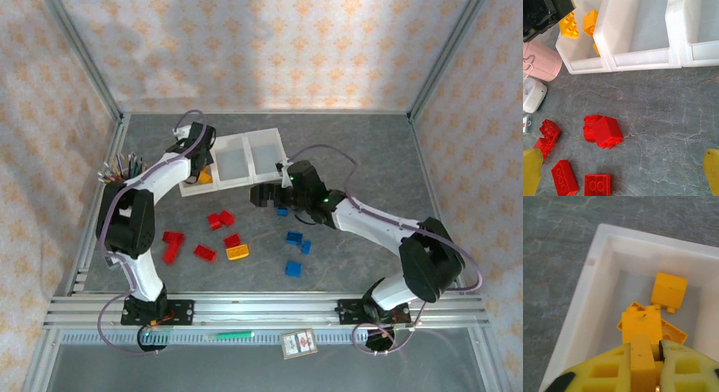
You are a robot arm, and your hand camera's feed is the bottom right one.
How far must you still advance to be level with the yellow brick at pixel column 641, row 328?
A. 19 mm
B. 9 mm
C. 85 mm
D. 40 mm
D
